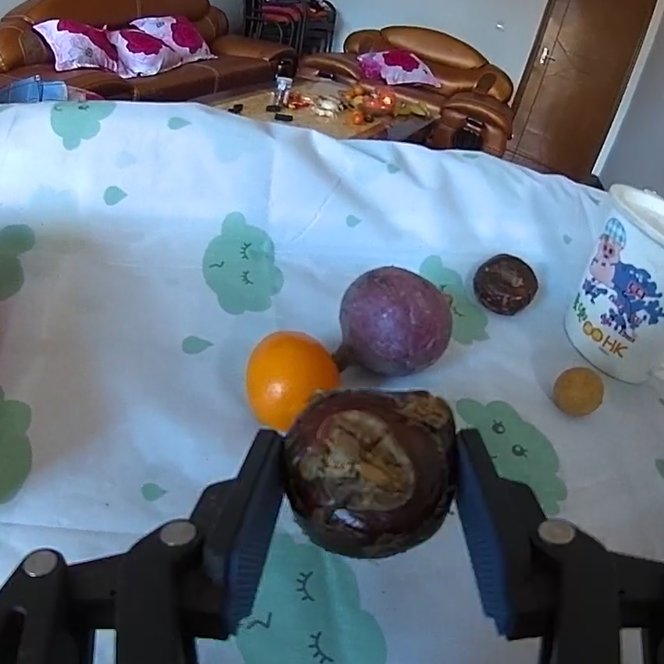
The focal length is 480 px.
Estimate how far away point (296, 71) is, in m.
3.145
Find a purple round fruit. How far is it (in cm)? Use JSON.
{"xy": [395, 317], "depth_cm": 19.1}
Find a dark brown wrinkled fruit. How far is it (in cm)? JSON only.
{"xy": [370, 490], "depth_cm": 9.8}
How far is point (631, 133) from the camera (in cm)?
325.5
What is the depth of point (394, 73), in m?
3.003
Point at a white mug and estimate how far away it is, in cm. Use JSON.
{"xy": [655, 275], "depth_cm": 22.5}
